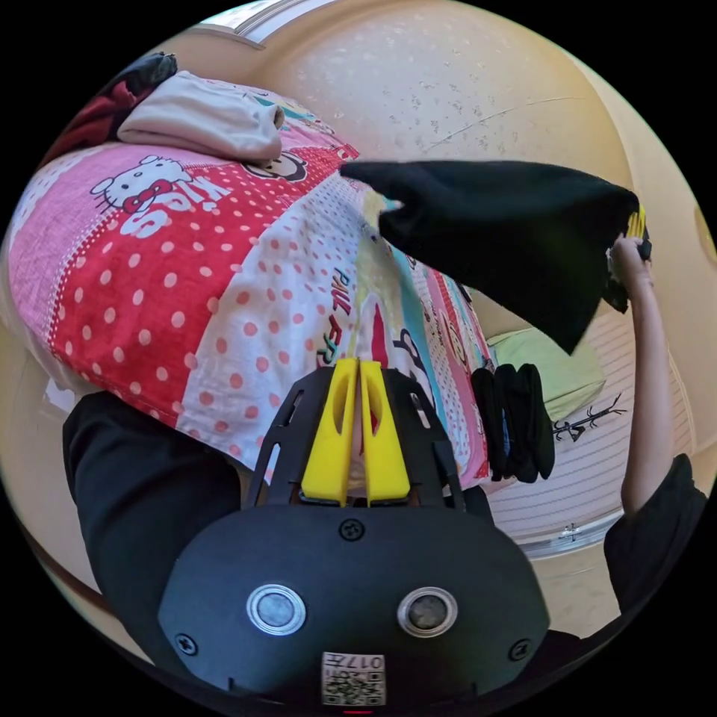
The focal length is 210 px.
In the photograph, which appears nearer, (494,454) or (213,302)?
(213,302)

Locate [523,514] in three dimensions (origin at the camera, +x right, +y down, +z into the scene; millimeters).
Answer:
(1860, 1719, 1619)

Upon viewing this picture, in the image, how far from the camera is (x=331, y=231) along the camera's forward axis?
10.99 inches

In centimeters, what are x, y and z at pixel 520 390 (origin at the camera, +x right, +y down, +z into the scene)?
(53.4, 8.6, 59.2)

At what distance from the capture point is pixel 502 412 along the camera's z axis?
0.578 m

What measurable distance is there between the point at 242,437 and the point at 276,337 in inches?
2.95

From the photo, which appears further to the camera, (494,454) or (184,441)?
(494,454)

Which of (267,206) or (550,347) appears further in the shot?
(550,347)

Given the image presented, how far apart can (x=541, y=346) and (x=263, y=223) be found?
9.217 ft

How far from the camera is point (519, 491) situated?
1.787 metres

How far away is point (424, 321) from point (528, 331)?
248.3 cm

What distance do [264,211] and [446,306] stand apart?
77.3cm

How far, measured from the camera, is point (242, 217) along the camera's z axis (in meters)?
0.142

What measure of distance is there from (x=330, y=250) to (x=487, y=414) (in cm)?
60.4

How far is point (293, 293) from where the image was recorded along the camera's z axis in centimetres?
16.2

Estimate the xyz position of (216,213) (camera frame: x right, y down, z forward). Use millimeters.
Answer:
(-120, -124, 120)

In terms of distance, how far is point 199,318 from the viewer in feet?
0.345

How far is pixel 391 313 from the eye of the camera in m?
0.303

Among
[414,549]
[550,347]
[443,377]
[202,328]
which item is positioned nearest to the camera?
[414,549]

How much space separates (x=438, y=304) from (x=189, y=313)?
0.739m

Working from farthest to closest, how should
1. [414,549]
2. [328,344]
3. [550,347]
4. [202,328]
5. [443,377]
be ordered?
[550,347] → [443,377] → [328,344] → [202,328] → [414,549]

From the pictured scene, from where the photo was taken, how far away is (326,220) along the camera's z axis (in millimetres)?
281

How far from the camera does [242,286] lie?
0.129 m
